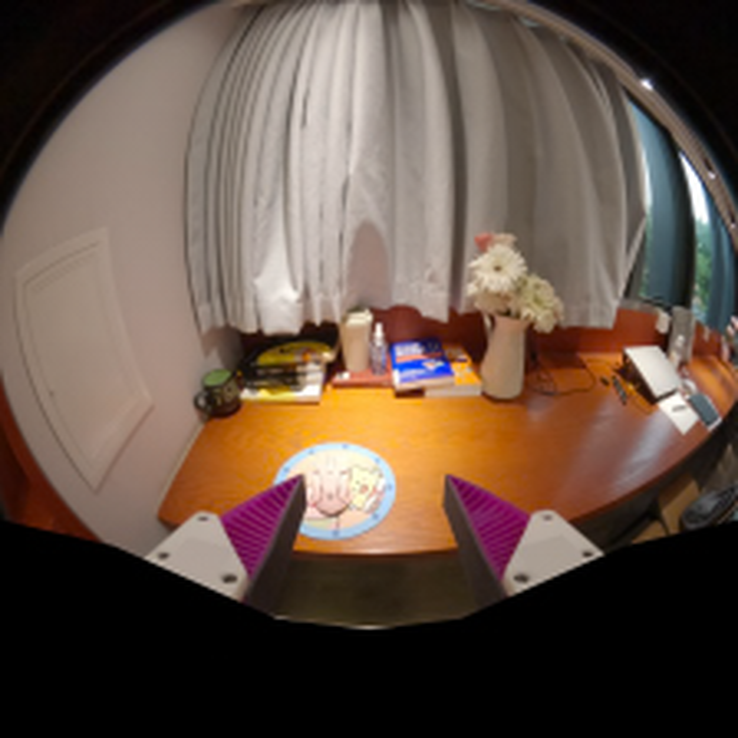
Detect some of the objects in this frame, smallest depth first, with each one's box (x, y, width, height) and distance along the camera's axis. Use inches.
round cartoon placemat: [277, 441, 118, 99]; 18.6 in
white flower: [468, 244, 59, 53]; 20.0 in
white flower: [511, 273, 52, 60]; 20.3 in
white flower: [474, 293, 33, 20]; 22.3 in
dark green mug: [194, 369, 47, 49]; 24.2 in
white flower vase: [481, 316, 49, 83]; 25.4 in
beige container: [339, 310, 33, 62]; 27.2 in
yellow book: [425, 343, 56, 56]; 27.6 in
yellow book: [241, 372, 85, 30]; 27.6 in
clear spray bottle: [369, 323, 16, 53]; 28.0 in
blue book: [389, 339, 66, 53]; 29.1 in

